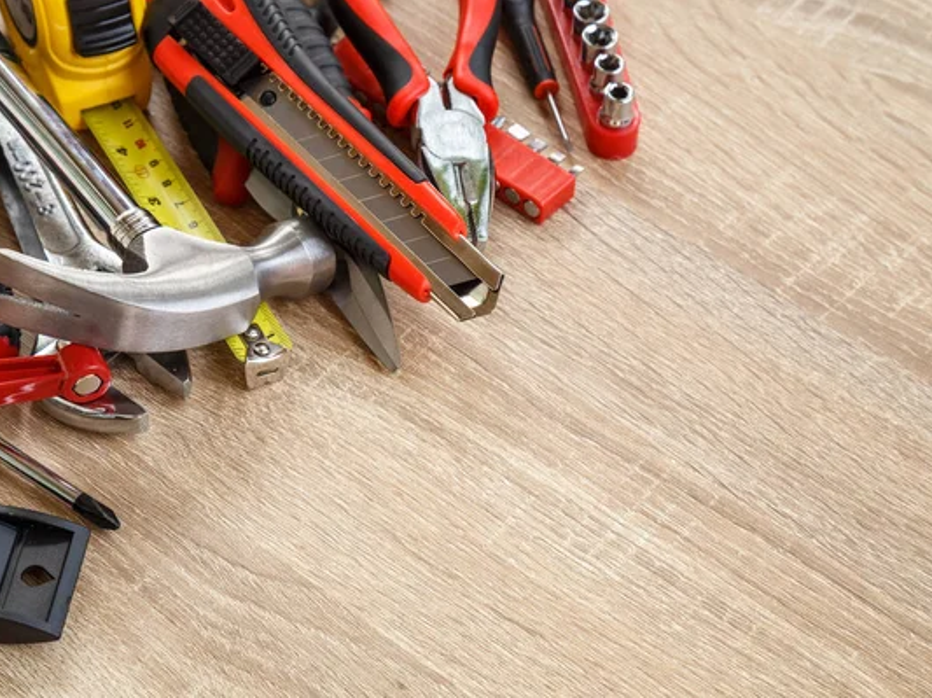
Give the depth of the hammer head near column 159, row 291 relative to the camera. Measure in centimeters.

Approx. 72.9cm.

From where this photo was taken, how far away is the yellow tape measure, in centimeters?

Approx. 80.8cm.

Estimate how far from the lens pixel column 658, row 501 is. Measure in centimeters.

Approx. 75.4cm.

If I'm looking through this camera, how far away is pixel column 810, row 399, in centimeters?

Approx. 77.6cm.

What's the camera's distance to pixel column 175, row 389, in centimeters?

Approx. 77.0cm.

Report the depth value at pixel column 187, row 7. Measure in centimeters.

Approx. 80.2cm.

